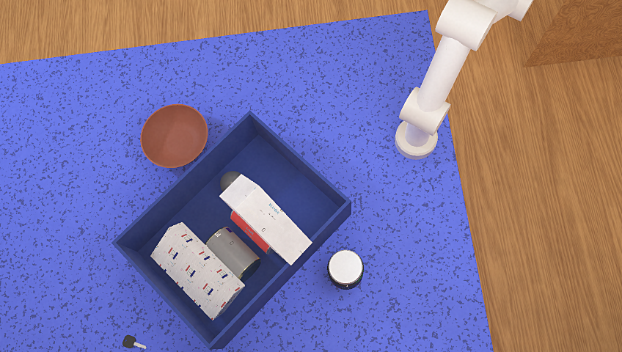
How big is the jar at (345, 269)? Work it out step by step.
True size ≈ 7.9 cm
Edges: (345, 250), (345, 289)
Size in the image = 289 − 250 = 39 px
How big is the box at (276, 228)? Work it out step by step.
True size ≈ 19.2 cm
Edges: (231, 183), (301, 253)
Size in the image = √((301 − 231)² + (253 − 183)²) = 99 px
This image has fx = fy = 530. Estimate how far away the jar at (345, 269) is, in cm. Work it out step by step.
Distance = focal length × true size / size in the image = 530 × 7.9 / 39 = 107.4 cm
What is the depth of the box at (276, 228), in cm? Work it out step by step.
Distance = focal length × true size / size in the image = 530 × 19.2 / 99 = 102.8 cm
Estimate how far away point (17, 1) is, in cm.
243.3
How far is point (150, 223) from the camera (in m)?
1.16
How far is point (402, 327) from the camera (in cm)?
112.2
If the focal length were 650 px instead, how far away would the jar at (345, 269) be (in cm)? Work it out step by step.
Distance = focal length × true size / size in the image = 650 × 7.9 / 39 = 131.7 cm
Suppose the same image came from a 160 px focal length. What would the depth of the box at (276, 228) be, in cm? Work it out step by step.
Distance = focal length × true size / size in the image = 160 × 19.2 / 99 = 31.0 cm
